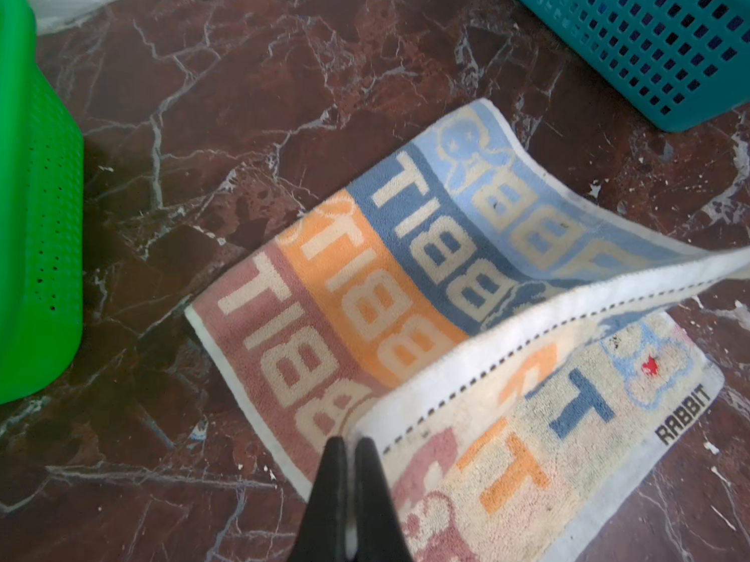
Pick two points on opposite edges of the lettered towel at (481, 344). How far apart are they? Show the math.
Physical size ≈ 29.8 cm
Edges: (266, 244), (677, 436)
Size in the image = √((677 - 266)² + (436 - 244)²) = 454 px
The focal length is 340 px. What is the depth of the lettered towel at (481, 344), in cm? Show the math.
Distance = focal length · physical size / size in the image = 340 · 29.8 / 454 = 22.3 cm
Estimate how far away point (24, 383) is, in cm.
18.9
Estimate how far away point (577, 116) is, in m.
0.287
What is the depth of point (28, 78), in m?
0.174
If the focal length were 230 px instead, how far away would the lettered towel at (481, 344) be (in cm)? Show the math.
Distance = focal length · physical size / size in the image = 230 · 29.8 / 454 = 15.1 cm
